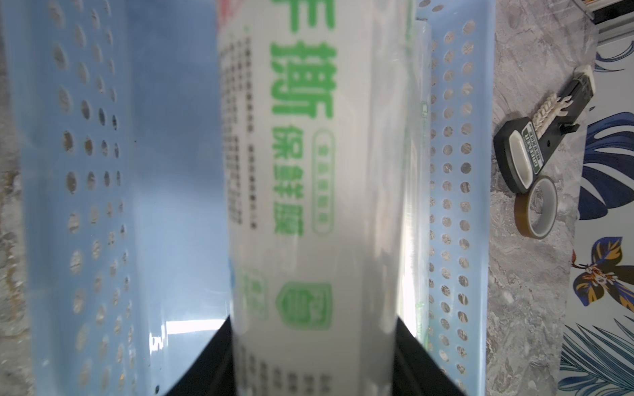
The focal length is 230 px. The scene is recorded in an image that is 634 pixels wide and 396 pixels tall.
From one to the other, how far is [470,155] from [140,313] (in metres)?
0.27

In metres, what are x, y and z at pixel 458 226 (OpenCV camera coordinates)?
(0.125, 0.023, 0.203)

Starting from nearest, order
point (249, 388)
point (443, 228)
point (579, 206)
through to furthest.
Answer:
point (249, 388)
point (443, 228)
point (579, 206)

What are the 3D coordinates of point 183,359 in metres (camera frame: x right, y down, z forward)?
(-0.100, 0.113, 0.172)

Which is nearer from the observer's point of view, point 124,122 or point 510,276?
point 124,122

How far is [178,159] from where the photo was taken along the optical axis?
155 millimetres

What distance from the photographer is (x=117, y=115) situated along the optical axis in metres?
0.14

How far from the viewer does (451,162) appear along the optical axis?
7.77 inches

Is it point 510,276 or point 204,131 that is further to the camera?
point 510,276

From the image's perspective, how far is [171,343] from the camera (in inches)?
6.59

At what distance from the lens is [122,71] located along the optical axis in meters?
0.14

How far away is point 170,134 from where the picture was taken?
0.15 m

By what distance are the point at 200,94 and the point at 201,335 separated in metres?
0.17

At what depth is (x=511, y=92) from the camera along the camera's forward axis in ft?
1.02

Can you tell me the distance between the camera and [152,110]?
14.6cm

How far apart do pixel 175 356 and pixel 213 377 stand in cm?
14.6

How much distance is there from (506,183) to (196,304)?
1.316 ft

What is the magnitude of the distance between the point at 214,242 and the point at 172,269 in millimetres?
32

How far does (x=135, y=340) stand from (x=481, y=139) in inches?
11.48

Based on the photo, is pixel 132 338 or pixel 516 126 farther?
pixel 516 126

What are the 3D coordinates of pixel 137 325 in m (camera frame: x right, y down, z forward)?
(-0.123, 0.081, 0.156)

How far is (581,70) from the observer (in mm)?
380

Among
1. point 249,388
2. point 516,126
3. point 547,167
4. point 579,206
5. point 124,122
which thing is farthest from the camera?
point 579,206
